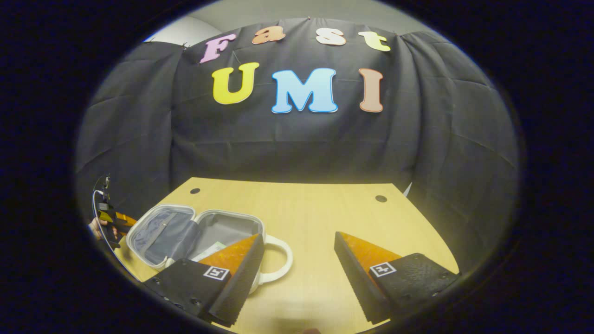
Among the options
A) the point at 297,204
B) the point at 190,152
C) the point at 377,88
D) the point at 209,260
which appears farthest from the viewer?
the point at 190,152

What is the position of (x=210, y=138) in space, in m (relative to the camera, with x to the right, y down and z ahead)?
(-0.551, -0.240, 0.808)

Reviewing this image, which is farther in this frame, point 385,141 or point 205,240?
point 385,141

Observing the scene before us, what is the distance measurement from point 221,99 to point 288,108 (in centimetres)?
43.5

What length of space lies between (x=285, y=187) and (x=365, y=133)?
22.22 inches

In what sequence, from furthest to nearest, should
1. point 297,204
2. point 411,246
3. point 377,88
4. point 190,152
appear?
point 190,152 > point 377,88 > point 297,204 > point 411,246

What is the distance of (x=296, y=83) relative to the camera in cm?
69.8

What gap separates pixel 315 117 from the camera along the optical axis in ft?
2.49

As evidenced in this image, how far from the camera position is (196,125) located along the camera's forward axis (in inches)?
30.50

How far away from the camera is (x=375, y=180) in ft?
2.81

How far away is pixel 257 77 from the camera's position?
0.69 m

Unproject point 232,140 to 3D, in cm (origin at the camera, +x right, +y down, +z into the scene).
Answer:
(-39.3, -20.8, 81.8)

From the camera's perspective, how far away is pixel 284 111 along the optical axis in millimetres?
761

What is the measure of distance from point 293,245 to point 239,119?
2.557 ft

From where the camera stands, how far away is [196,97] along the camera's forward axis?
706 millimetres

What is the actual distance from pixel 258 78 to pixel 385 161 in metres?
0.95

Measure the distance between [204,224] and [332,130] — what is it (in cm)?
76.8

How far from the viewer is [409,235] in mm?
341

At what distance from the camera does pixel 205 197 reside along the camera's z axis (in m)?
0.55

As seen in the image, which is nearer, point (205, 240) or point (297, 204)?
point (205, 240)

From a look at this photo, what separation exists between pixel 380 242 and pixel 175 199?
833mm

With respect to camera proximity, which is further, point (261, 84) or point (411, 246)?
point (261, 84)

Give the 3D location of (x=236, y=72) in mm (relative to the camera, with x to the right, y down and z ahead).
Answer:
(-379, -695, 665)
